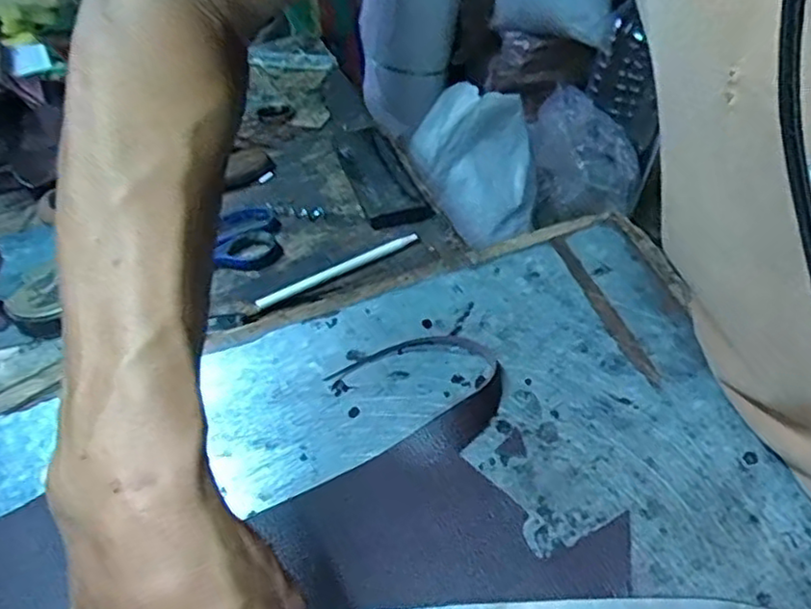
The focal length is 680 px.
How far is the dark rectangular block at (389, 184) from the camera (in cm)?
64.9
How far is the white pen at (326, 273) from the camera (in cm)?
55.6
